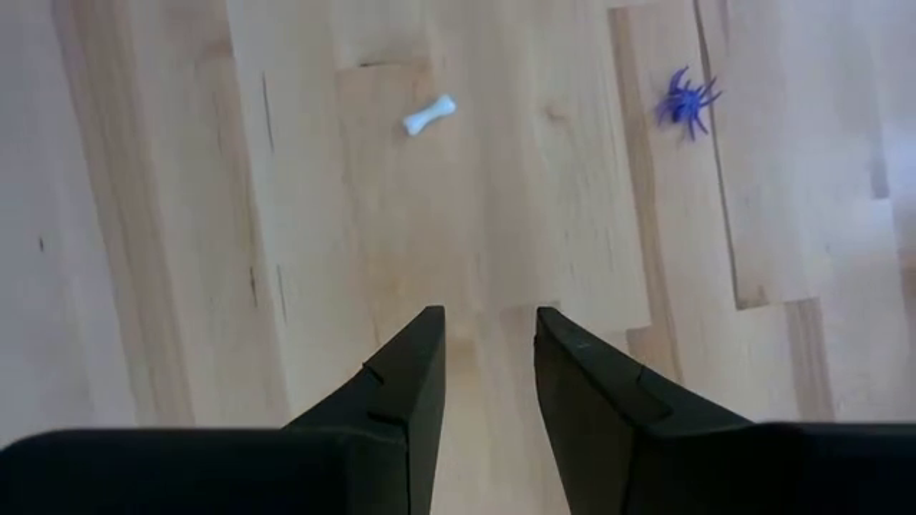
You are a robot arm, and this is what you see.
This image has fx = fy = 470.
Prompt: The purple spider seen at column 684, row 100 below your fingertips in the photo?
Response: no

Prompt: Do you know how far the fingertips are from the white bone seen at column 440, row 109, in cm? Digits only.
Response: 13.7

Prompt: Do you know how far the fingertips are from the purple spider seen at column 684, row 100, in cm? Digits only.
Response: 17.8

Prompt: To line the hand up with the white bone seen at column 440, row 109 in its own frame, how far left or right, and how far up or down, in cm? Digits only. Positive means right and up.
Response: -1.8, 4.3

